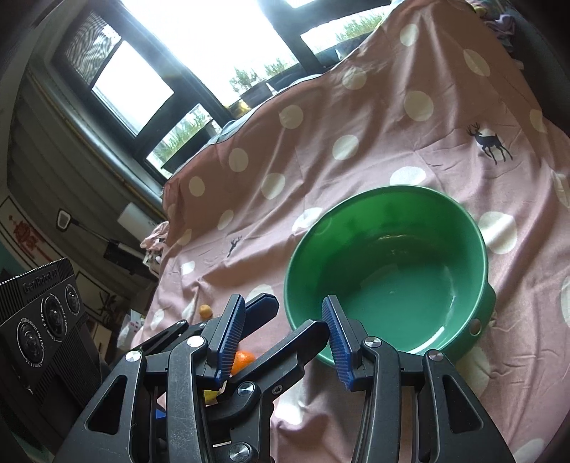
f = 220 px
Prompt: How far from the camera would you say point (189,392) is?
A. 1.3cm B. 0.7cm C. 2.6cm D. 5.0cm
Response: D

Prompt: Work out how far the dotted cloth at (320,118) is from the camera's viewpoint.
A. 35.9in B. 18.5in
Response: B

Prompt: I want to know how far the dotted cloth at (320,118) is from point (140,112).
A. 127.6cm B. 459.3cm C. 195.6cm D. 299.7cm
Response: A

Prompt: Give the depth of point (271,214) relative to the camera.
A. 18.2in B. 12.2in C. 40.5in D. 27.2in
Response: A

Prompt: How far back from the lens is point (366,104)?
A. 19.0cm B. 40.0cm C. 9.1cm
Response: B

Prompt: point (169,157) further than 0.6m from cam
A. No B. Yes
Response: B

